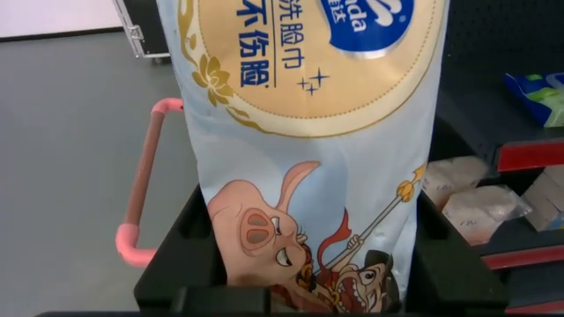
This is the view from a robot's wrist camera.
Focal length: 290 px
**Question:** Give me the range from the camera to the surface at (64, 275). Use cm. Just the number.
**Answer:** 134.4

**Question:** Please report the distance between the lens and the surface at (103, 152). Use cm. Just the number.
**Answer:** 185.2

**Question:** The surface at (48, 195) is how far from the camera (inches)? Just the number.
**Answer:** 64.5

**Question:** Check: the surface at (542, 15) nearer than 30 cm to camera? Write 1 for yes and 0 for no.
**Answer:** 0

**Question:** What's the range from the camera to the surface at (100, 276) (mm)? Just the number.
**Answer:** 1330

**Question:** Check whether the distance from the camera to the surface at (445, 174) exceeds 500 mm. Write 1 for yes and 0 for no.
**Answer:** 1

